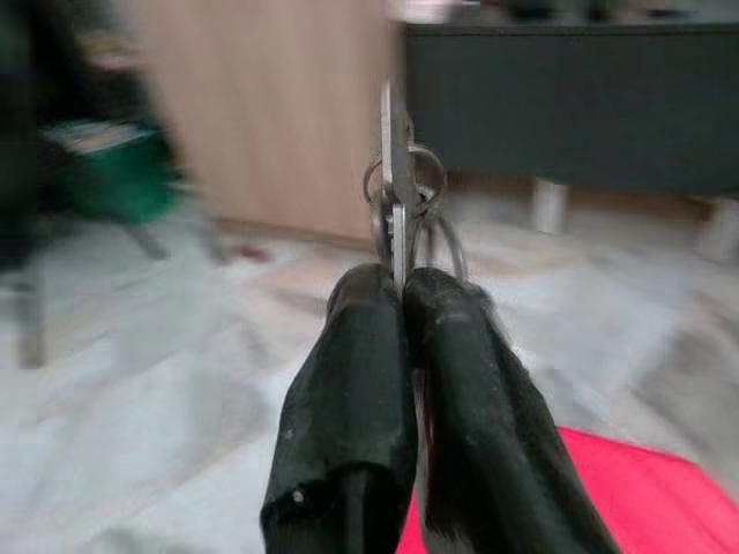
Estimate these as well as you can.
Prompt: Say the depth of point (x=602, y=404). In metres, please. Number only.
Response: 0.888

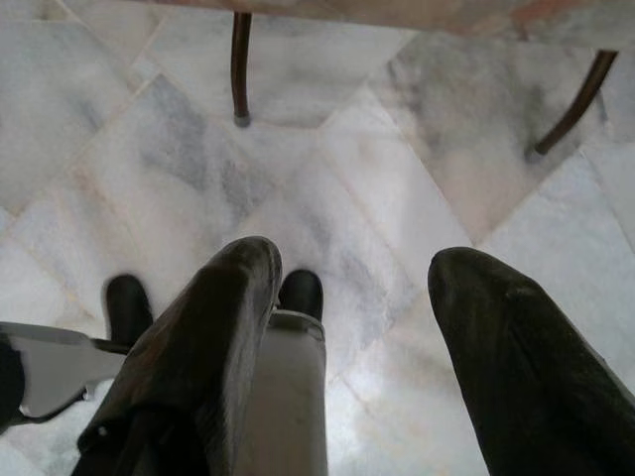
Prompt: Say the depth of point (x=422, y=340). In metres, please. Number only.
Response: 0.640

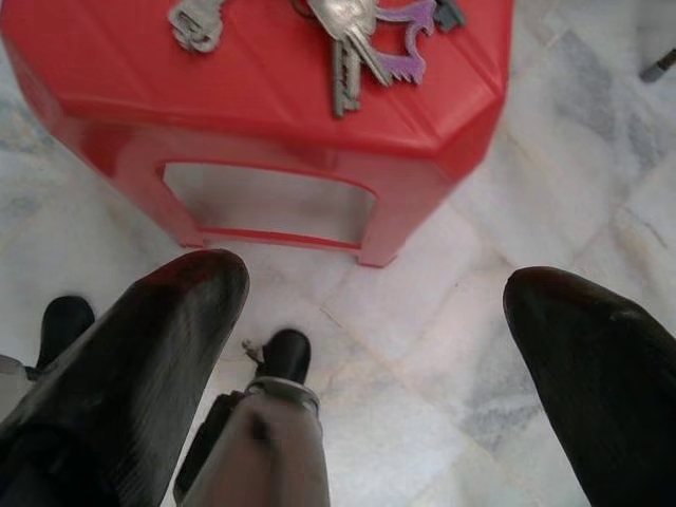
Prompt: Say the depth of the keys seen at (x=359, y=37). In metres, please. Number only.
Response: 0.201

